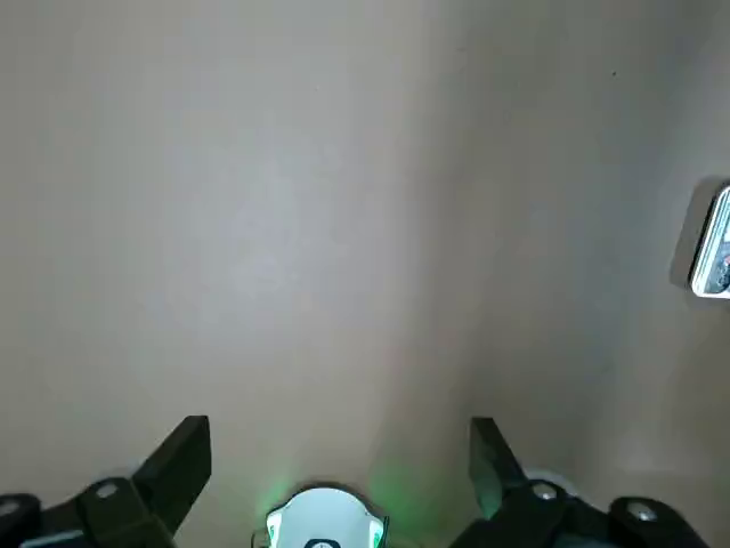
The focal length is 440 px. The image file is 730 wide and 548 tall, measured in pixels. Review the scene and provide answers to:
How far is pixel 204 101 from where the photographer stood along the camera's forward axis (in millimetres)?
522

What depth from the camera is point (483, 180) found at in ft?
1.817

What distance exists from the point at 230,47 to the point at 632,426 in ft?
2.510

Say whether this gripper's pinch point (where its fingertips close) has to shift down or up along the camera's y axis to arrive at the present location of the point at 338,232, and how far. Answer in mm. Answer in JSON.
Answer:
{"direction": "up", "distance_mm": 113}

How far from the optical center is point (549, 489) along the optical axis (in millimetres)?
96

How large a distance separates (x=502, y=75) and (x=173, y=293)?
500 millimetres

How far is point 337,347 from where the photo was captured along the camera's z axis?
24.61 inches

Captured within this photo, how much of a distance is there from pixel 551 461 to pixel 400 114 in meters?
0.568

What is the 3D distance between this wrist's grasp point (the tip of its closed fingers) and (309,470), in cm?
59.7

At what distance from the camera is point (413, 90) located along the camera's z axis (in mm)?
520

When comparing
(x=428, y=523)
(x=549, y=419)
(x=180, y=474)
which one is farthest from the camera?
(x=428, y=523)

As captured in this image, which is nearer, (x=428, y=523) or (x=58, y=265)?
(x=58, y=265)

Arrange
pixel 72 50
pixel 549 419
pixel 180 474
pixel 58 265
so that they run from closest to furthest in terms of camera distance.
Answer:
pixel 180 474
pixel 72 50
pixel 58 265
pixel 549 419

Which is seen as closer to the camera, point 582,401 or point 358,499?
point 582,401

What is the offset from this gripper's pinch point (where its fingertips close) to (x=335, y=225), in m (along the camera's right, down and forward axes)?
(-0.032, -0.121, 0.414)

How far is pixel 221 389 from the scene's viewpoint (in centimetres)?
64.6

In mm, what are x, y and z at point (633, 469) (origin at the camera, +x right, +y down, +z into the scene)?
(424, 301, 696)

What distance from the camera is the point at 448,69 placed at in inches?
20.20

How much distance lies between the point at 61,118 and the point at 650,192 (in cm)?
73.5

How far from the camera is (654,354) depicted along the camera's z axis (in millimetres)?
633

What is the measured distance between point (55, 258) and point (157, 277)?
0.445 ft

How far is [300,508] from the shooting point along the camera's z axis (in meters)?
0.681

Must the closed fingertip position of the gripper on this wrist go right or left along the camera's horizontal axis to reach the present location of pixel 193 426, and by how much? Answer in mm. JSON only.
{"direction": "left", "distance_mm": 43}

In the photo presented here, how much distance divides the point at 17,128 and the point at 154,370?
1.148 ft

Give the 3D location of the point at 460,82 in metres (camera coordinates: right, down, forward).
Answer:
(0.110, -0.232, 0.518)

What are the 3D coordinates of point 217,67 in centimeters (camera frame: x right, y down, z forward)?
(-17.4, -24.7, 51.1)

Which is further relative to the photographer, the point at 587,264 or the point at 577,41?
the point at 587,264
